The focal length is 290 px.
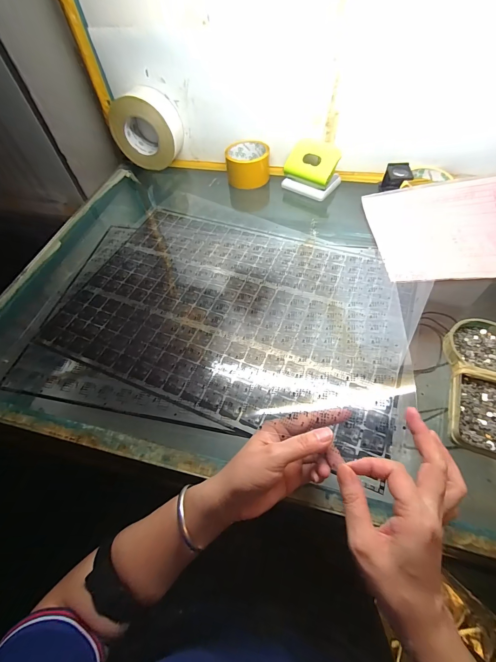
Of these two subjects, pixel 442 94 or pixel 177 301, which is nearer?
pixel 177 301

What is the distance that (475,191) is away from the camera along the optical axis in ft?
1.77

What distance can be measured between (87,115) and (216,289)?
779mm

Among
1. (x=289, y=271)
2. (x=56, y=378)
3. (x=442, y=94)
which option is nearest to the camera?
(x=56, y=378)

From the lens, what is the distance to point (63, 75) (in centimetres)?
73.8

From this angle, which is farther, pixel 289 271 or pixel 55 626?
pixel 289 271

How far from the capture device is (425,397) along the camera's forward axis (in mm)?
525

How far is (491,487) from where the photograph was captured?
17.63 inches

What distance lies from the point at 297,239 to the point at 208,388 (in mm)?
316

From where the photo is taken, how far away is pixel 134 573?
27.3 centimetres

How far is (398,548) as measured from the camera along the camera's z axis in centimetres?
21.5

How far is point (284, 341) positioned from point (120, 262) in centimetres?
33.5

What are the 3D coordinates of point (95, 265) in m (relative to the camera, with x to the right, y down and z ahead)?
(-0.271, -0.117, 0.516)

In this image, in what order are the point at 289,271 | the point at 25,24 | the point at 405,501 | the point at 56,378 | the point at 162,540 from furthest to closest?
1. the point at 25,24
2. the point at 289,271
3. the point at 56,378
4. the point at 162,540
5. the point at 405,501

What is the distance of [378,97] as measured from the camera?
550 mm

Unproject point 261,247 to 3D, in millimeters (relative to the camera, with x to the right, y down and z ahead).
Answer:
(24, -148, 516)

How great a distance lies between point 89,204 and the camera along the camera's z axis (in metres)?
0.64

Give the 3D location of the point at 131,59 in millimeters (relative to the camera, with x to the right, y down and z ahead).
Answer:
(-227, -528, 565)

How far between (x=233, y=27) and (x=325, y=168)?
0.973 feet

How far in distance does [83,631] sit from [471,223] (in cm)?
77.1

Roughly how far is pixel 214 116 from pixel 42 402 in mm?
687

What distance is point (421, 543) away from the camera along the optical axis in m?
0.21

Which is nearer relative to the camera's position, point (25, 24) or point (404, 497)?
point (404, 497)
